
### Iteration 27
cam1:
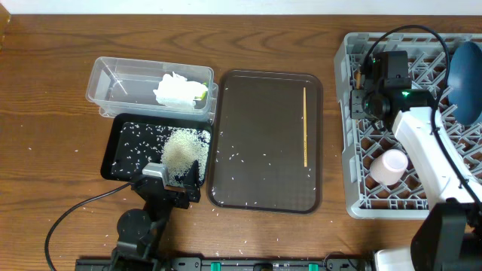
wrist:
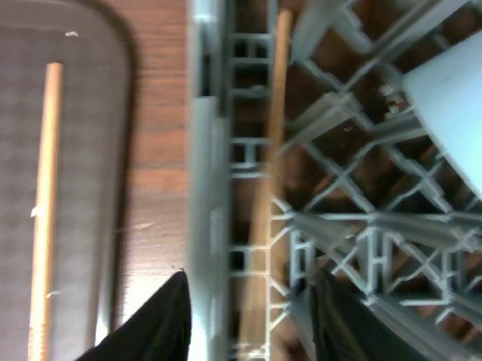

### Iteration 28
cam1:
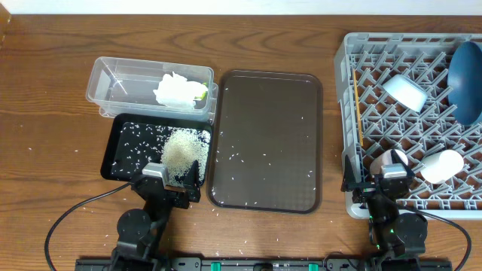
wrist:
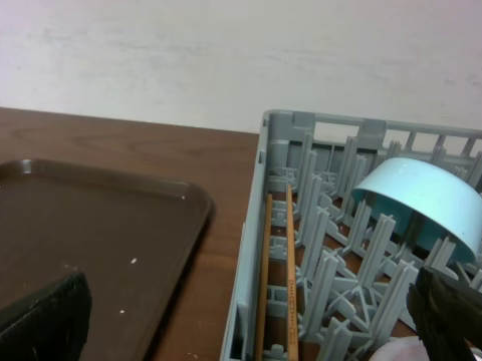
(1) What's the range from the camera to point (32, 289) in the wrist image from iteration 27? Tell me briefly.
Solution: Estimated at 207 millimetres.
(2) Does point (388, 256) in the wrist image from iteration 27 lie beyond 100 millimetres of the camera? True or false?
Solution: True.
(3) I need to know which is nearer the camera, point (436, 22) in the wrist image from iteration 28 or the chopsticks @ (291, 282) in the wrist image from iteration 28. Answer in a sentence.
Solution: That's the chopsticks @ (291, 282) in the wrist image from iteration 28.
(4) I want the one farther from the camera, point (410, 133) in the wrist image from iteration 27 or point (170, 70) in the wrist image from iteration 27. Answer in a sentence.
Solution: Point (170, 70) in the wrist image from iteration 27 is more distant.
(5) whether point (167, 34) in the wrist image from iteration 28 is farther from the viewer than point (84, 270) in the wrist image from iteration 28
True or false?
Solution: True.
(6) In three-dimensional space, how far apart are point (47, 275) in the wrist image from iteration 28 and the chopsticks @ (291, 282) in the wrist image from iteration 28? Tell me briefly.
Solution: ~221 millimetres
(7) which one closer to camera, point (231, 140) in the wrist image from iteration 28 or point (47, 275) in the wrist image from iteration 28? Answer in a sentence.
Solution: Pretty sure it's point (47, 275) in the wrist image from iteration 28.
